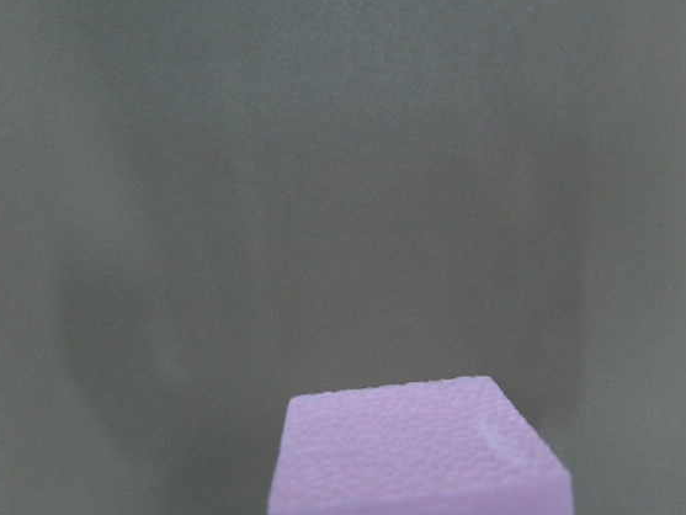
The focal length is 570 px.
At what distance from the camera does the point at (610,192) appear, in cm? about 17 cm
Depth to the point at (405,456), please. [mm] about 127 mm
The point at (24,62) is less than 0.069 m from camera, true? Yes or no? no
